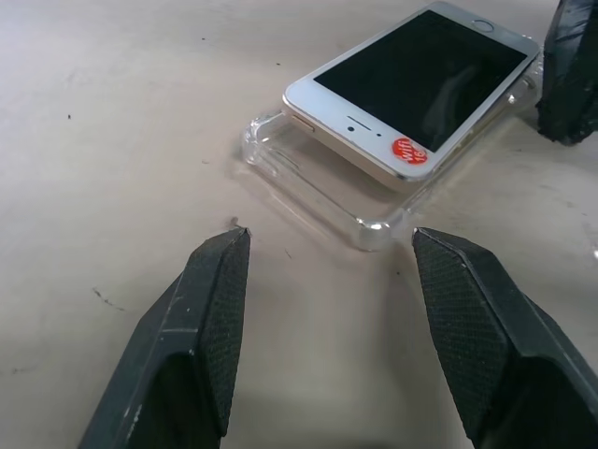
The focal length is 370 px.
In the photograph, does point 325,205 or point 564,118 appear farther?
point 564,118

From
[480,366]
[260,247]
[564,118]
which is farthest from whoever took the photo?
[564,118]

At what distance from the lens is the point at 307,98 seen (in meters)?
0.121

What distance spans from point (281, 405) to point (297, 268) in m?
0.035

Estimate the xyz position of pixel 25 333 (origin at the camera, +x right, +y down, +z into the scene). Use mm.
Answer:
(-61, 24, 81)

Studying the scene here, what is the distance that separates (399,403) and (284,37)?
0.499 ft

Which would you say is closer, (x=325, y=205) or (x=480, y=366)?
(x=480, y=366)

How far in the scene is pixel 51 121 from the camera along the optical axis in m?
0.120

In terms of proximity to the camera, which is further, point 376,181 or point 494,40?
point 494,40

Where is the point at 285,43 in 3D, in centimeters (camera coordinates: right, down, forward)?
(-0.6, -8.0, 16.2)

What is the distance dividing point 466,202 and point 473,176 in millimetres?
14

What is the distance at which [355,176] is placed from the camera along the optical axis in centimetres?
12.1

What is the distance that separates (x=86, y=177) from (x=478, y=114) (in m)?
0.128

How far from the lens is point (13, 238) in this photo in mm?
94

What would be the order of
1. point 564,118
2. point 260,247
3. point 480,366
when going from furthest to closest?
1. point 564,118
2. point 260,247
3. point 480,366

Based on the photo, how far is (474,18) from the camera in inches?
6.54

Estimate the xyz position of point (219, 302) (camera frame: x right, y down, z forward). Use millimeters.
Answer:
(-17, 16, 76)

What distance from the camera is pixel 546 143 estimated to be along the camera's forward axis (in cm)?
14.1

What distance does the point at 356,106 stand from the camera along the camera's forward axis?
122 mm

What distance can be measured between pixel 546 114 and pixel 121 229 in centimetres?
15.8

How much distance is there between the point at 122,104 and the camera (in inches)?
5.05

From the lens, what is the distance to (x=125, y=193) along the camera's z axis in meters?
0.106

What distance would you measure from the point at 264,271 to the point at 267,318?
1.3 cm
